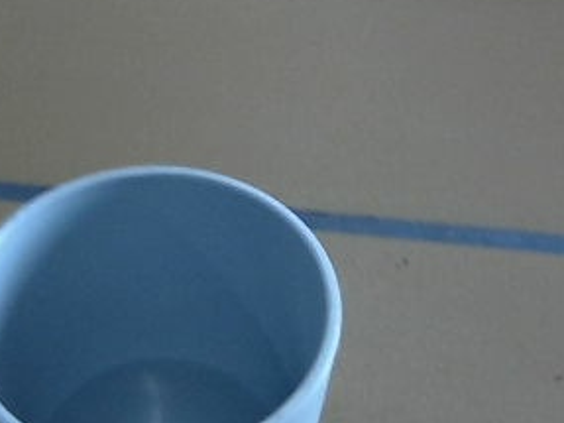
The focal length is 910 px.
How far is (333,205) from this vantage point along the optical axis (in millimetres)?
355

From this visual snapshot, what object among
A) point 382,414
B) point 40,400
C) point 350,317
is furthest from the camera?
point 350,317

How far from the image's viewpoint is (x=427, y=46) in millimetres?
432

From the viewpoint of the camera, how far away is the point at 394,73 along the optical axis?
41.6cm

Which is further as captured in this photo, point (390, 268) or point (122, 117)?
point (122, 117)

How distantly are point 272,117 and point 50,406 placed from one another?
18.5 cm

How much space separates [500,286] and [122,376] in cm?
14.4

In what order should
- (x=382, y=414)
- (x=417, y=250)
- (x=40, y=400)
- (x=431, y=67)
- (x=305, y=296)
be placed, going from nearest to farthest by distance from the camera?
(x=305, y=296), (x=40, y=400), (x=382, y=414), (x=417, y=250), (x=431, y=67)

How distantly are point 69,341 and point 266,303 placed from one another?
5.4 cm

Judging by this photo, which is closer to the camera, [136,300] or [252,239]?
[252,239]

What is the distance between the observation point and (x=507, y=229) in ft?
1.15

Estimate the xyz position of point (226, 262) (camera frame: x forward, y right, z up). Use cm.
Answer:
(22.8, -1.4, -1.3)

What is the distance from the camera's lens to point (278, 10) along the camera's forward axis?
1.472ft

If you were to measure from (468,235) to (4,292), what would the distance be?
0.20 meters

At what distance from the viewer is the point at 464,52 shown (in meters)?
0.43

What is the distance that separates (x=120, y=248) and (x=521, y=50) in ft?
0.88

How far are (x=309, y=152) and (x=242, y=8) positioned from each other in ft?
0.36

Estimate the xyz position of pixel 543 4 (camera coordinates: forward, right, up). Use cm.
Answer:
(45.9, 12.8, 10.2)

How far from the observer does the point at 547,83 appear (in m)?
0.41

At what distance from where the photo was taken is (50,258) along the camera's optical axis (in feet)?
0.71

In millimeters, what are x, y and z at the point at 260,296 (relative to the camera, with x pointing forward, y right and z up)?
(228, -6, -21)

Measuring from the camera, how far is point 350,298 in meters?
0.32

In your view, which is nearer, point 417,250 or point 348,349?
point 348,349
